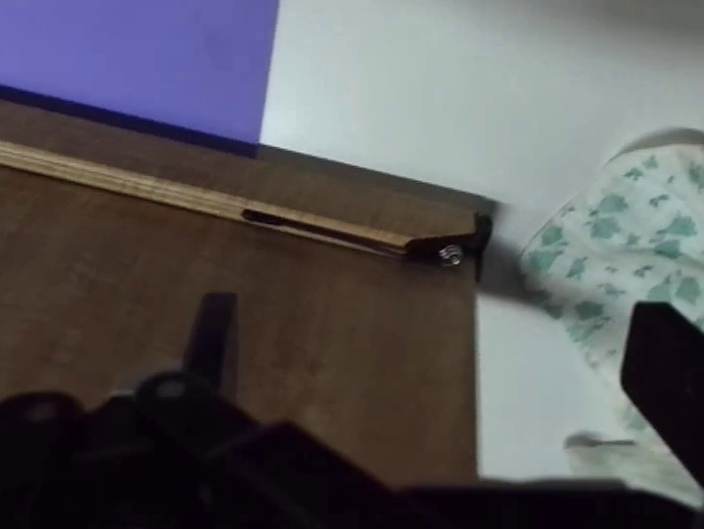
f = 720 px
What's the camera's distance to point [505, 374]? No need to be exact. 44 cm
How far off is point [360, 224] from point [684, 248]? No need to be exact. 18 cm
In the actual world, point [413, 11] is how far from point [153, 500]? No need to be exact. 31 cm
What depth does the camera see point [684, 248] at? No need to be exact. 41 cm
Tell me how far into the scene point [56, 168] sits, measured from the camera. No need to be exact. 36 cm
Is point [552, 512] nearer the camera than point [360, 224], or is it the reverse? Point [552, 512]
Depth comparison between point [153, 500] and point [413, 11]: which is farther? Point [413, 11]
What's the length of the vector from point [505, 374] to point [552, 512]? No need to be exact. 36 cm
